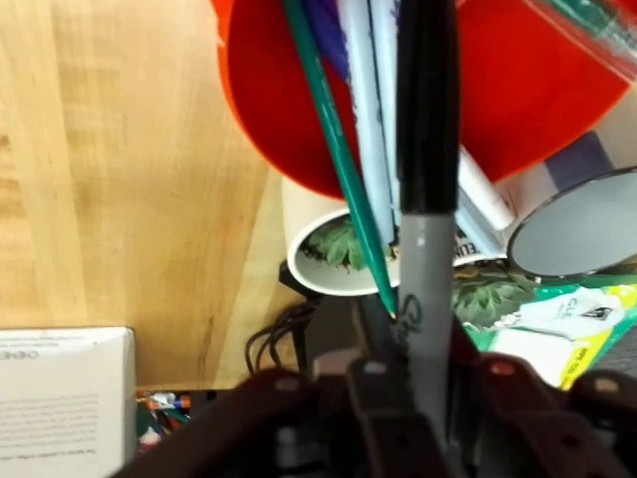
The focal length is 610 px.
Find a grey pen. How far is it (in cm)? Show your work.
Position in the image: (429, 73)
Opposite edges: (401, 211), (453, 212)
Size in pixels = sqrt((453 - 401)**2 + (212 - 211)**2) = 52 px
Real size ~ 1.2 cm
Distance from the camera = focal length * real size / size in pixels = 610 * 1.2 / 52 = 14.1 cm
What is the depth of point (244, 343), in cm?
50.2
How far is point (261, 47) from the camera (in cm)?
20.1
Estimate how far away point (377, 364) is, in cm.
12.7
